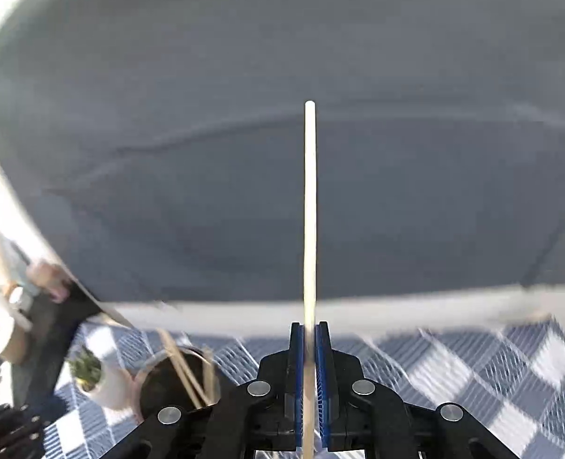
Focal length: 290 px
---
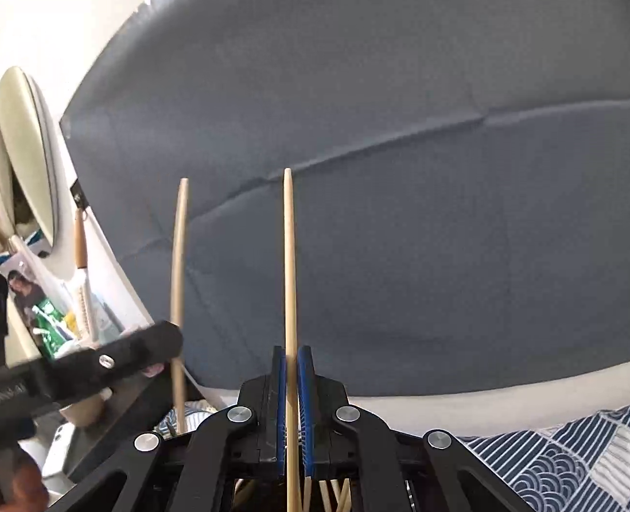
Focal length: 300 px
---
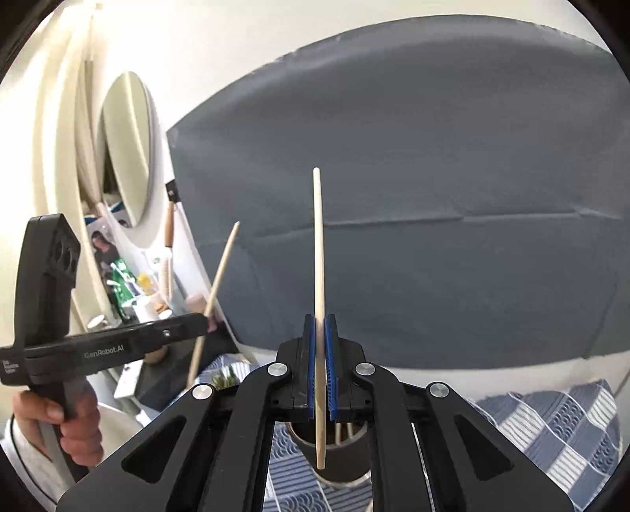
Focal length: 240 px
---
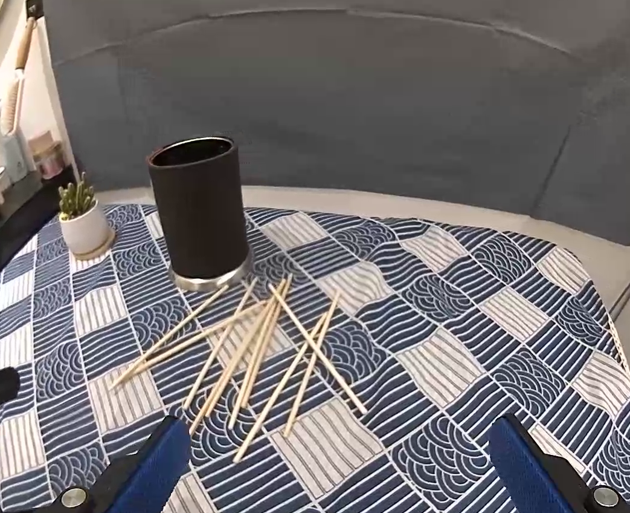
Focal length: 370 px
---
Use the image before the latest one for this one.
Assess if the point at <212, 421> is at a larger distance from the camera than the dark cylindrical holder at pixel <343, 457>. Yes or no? No
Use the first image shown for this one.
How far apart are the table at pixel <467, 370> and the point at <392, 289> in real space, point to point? 17.2 centimetres
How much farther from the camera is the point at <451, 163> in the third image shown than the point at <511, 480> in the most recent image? 18.0 centimetres
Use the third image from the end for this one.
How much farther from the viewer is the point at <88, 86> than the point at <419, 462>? 25.2 centimetres
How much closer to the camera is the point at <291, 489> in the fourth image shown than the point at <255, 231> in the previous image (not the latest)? 20.1 centimetres
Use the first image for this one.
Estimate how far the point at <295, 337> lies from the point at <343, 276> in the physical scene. 29.6 centimetres
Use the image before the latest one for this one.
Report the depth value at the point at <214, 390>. 6.9 centimetres
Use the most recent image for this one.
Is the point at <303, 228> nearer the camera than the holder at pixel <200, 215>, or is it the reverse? The holder at pixel <200, 215>
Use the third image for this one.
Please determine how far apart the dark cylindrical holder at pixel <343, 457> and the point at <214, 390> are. 22.9 centimetres
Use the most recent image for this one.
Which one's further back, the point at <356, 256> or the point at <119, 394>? The point at <356, 256>
